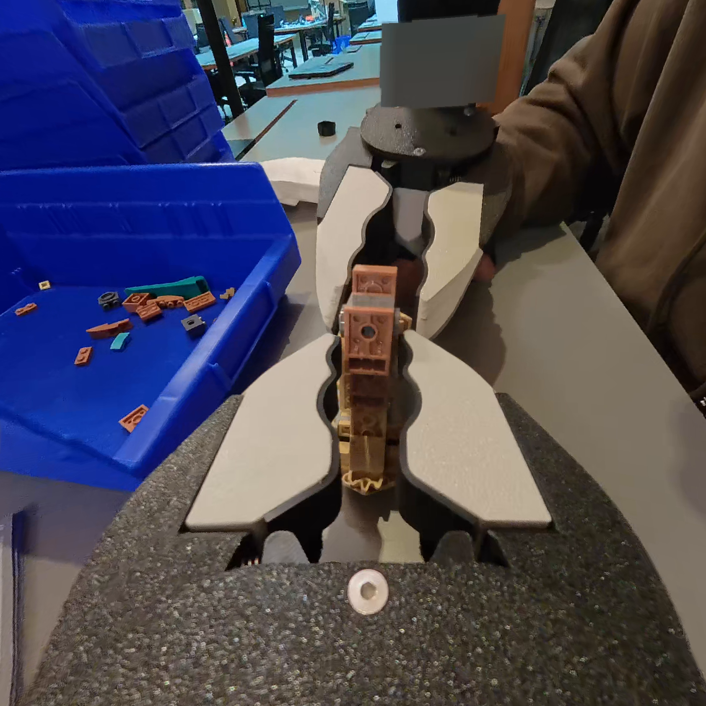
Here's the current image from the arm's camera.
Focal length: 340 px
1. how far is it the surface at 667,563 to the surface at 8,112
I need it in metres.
0.513
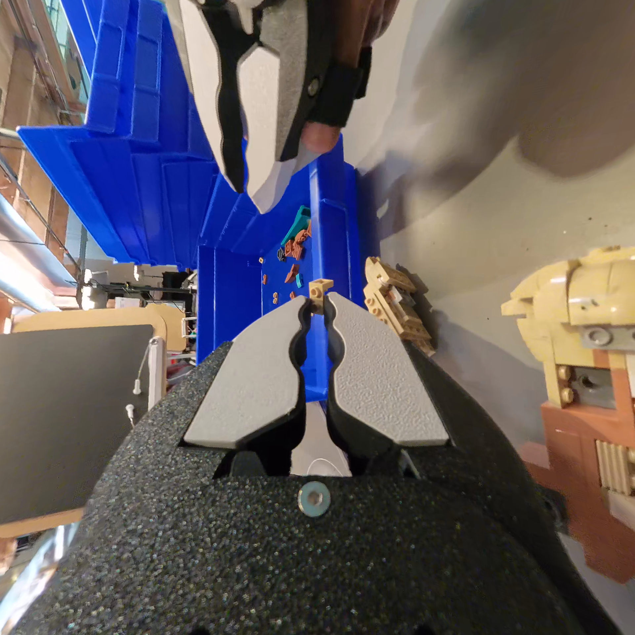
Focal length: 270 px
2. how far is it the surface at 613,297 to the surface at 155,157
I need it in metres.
0.364
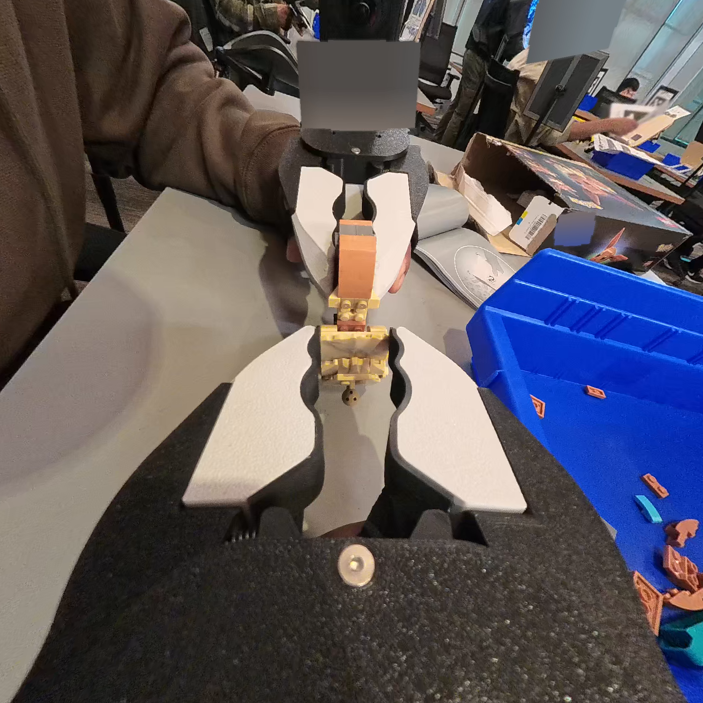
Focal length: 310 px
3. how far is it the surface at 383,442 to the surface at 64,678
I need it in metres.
0.166
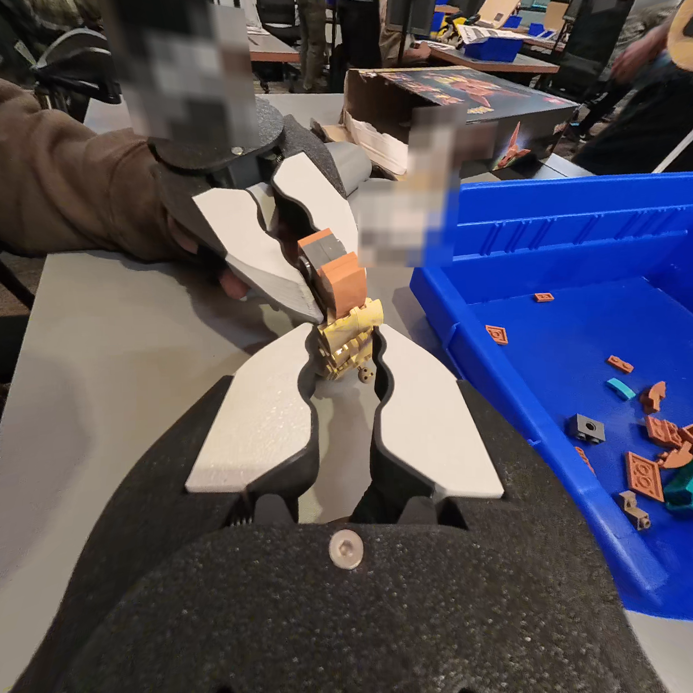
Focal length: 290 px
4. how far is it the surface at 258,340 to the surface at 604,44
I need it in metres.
3.817
